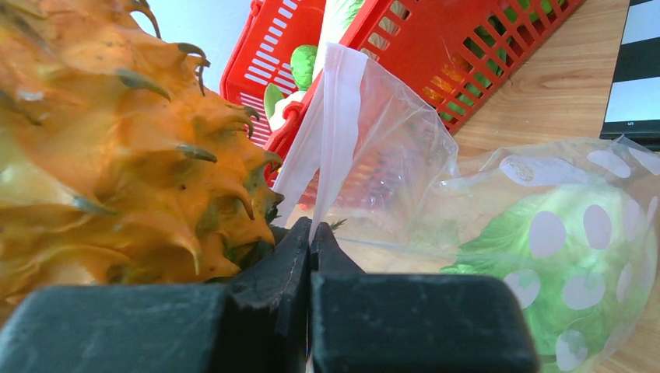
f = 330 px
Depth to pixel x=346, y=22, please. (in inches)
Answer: 12.7 inches
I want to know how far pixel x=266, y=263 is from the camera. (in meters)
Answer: 0.094 meters
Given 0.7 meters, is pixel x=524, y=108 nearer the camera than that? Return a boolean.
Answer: true
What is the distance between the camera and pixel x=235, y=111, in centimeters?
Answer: 11.6 centimeters
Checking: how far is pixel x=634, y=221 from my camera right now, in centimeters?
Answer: 24.1 centimeters
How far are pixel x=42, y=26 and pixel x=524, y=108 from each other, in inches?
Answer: 17.0 inches
